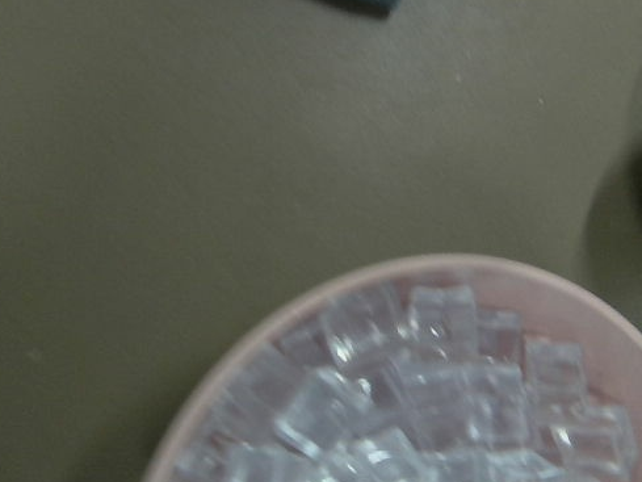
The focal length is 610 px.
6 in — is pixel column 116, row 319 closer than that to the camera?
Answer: no
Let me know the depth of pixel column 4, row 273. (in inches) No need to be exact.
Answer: It's about 10 in away.
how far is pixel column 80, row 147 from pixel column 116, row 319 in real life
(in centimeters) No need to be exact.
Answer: About 8 cm, straight-line.
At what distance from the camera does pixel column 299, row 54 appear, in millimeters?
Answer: Estimated at 293 mm.
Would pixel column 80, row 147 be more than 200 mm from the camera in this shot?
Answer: yes
